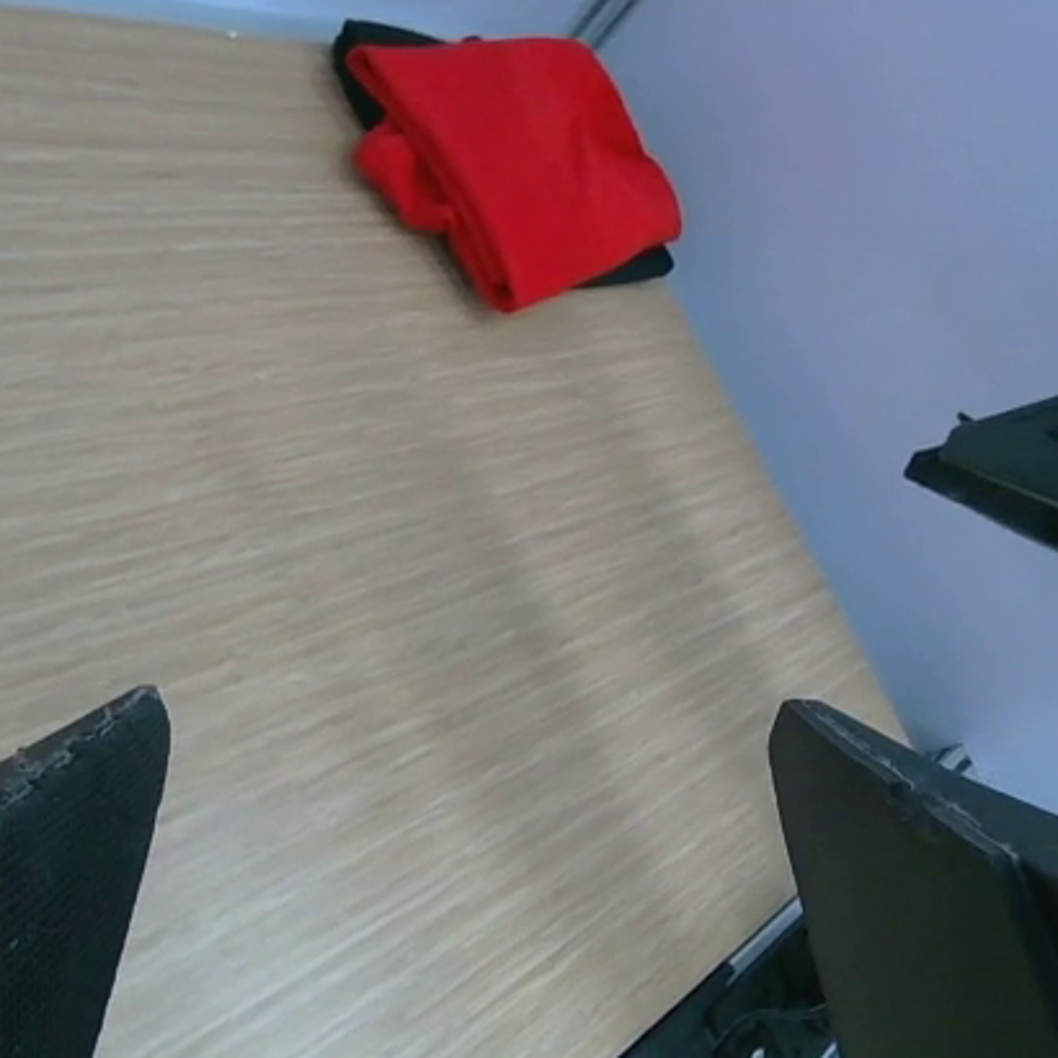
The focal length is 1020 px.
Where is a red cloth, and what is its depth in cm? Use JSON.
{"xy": [507, 145], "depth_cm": 72.9}
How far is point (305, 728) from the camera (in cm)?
52.4
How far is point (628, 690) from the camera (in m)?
0.670
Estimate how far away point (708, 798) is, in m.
0.674
